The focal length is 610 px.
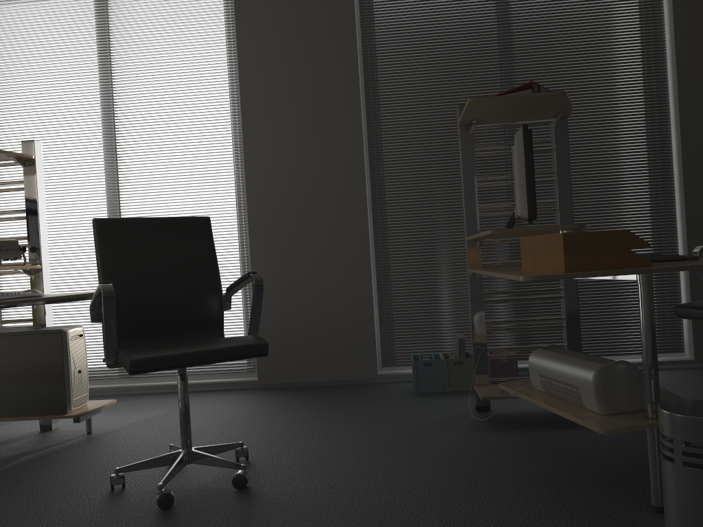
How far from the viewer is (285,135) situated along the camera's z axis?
4.03m

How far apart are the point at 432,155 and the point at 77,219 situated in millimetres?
2541

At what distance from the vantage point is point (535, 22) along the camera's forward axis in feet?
13.0

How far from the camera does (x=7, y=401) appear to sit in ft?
9.97

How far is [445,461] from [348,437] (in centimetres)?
56

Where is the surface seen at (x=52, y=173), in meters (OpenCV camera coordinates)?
(-2.07, -0.62, 4.21)

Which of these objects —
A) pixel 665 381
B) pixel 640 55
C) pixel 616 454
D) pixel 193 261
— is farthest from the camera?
pixel 640 55

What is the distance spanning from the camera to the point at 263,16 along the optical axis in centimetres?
404

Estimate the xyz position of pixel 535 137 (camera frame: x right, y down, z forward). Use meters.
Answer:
(1.20, -0.82, 3.97)

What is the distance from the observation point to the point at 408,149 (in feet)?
13.3

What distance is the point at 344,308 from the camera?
13.1ft

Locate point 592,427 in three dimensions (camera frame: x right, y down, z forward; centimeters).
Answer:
(70, 48, 178)

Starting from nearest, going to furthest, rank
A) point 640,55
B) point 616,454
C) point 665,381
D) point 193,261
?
point 616,454 → point 193,261 → point 665,381 → point 640,55

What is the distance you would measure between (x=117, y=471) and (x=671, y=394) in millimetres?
2008

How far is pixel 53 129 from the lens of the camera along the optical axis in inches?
171

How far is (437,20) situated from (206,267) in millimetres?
2446

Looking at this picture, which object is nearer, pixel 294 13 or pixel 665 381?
pixel 665 381

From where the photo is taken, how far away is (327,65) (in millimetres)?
4005

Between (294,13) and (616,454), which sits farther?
(294,13)

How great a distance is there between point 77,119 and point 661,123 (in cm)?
389

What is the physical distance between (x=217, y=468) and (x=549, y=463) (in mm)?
1301

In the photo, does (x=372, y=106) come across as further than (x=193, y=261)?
Yes

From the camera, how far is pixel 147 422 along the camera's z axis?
3316mm
